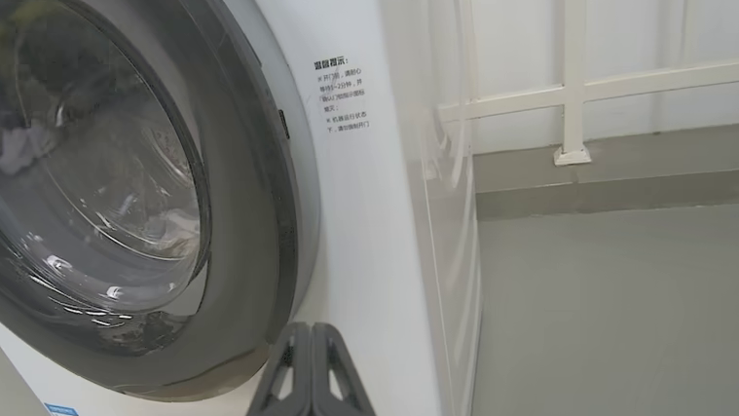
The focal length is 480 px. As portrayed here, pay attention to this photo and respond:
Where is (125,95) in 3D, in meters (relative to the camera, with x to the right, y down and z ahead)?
(-0.215, -0.100, 0.406)

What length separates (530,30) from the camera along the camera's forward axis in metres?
0.98

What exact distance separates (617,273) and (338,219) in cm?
69.5

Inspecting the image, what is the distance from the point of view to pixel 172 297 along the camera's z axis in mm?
406

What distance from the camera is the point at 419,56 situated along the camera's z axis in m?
0.36

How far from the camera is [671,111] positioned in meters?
1.09

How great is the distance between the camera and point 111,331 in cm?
43.1

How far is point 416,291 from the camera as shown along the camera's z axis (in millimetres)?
357

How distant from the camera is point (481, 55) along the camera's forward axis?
1.01 meters

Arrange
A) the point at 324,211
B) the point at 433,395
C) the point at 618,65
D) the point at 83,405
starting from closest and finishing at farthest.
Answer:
the point at 324,211 → the point at 433,395 → the point at 83,405 → the point at 618,65

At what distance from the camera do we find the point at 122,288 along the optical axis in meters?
0.47

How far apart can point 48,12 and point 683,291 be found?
2.955 ft

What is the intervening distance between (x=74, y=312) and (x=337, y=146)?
33.9 centimetres

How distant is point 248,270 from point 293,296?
37mm

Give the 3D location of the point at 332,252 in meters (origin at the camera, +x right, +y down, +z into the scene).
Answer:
(-0.028, 0.034, 0.358)

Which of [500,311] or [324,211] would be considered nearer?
[324,211]

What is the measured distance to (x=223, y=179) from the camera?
0.30 metres

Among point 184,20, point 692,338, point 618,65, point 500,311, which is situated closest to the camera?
point 184,20

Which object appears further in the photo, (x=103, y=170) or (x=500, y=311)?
(x=500, y=311)

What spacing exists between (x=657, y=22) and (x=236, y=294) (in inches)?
38.22

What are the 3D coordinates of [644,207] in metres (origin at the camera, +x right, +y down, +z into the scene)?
(0.536, 0.001, 1.030)

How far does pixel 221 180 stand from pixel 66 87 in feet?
0.76

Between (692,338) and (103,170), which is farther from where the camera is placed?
(692,338)
